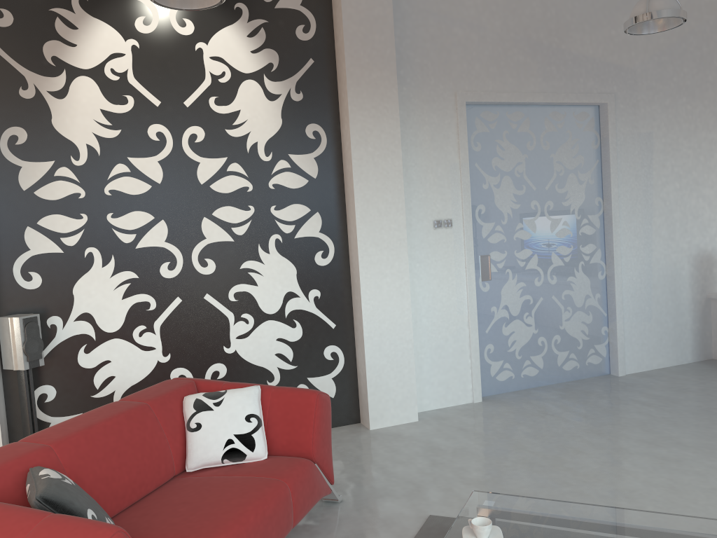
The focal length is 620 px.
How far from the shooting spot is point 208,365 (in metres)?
4.41

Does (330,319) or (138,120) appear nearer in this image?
(138,120)

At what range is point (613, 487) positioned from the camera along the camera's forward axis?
3.41m

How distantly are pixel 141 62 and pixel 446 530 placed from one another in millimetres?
3467

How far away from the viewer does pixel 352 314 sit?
15.7ft

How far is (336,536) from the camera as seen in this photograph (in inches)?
121

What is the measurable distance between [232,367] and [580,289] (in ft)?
10.4

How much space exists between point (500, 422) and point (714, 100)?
3890 mm

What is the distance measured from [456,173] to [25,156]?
3.11 m

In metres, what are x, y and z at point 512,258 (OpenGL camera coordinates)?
(1.33, 0.09, -5.36)

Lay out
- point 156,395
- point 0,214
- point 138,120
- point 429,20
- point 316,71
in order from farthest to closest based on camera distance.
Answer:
point 429,20 > point 316,71 > point 138,120 > point 0,214 > point 156,395

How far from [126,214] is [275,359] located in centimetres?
146

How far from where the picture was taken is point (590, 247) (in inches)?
222

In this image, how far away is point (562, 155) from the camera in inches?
217

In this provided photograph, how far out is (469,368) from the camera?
5151 millimetres

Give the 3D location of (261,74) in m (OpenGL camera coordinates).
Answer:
(-0.70, 1.40, -4.46)

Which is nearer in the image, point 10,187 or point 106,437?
point 106,437

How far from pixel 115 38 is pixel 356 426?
3227 mm

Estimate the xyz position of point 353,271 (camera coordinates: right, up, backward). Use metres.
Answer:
(-0.04, -0.02, -4.69)

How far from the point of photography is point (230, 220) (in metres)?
4.42

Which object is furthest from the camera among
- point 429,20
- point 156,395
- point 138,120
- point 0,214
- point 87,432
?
point 429,20

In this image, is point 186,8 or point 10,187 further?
point 10,187

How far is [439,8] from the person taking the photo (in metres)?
4.93
